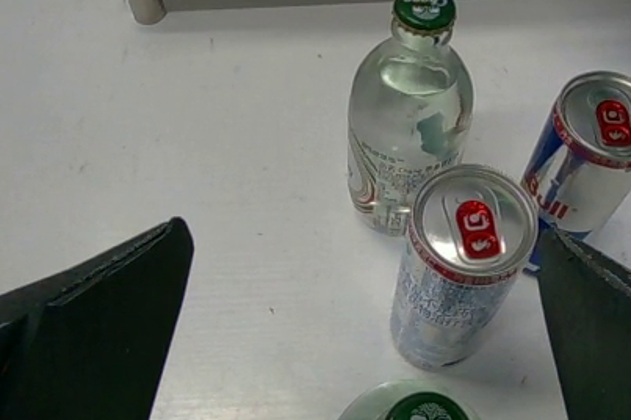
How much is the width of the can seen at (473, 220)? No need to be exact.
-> 5 cm
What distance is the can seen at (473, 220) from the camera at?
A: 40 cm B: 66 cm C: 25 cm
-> C
